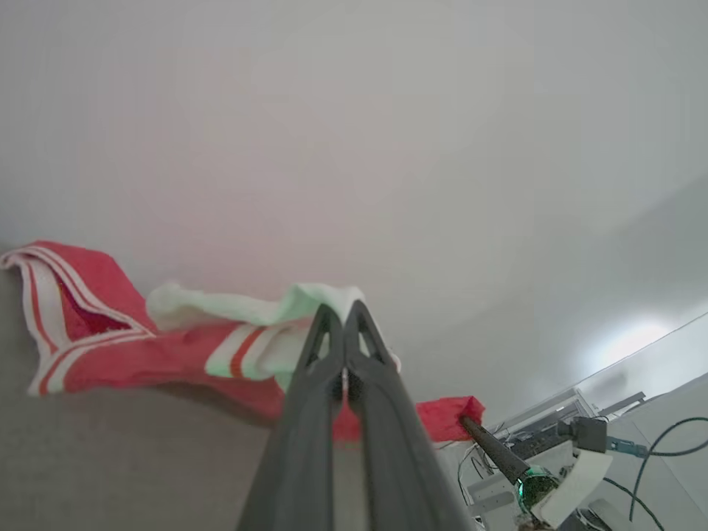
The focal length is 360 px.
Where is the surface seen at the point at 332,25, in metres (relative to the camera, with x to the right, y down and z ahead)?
(-0.019, -0.208, 0.305)

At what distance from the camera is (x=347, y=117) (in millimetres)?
362

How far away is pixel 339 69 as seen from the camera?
32.9 cm

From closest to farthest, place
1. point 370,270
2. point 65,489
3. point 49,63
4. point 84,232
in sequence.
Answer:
point 65,489 < point 49,63 < point 84,232 < point 370,270

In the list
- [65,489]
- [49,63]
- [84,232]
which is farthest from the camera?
[84,232]

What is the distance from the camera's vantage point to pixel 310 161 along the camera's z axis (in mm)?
381

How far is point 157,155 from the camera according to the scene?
334 millimetres

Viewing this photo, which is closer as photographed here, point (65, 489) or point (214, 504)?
point (65, 489)

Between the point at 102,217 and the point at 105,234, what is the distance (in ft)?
0.068

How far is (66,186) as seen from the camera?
32.6 cm

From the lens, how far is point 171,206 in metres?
0.371

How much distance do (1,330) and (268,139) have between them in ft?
0.844

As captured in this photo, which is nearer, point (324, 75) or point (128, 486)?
point (128, 486)

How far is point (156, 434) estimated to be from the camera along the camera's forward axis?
26.6 cm

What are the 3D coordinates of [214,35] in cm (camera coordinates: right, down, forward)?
(-11.3, -18.6, 28.1)

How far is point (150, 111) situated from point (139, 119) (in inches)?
0.49

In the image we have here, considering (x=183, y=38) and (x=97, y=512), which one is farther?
(x=183, y=38)

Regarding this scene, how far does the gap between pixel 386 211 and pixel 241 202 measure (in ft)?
0.580

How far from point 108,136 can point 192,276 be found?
0.589 feet

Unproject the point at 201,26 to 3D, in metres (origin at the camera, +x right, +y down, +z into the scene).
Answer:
(-0.121, -0.190, 0.275)

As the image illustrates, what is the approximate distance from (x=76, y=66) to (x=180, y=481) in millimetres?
328

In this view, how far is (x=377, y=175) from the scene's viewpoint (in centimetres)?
41.8

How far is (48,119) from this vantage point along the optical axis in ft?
0.942
